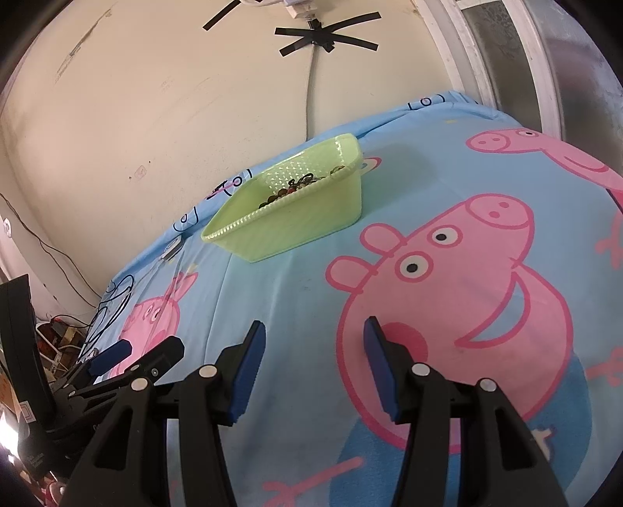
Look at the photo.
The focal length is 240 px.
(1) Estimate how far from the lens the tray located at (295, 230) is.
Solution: about 20.3 cm
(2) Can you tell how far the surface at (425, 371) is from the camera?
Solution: about 7.4 cm
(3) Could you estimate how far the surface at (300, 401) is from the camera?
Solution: about 11.4 cm
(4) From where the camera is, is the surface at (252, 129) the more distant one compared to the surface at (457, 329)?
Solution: yes
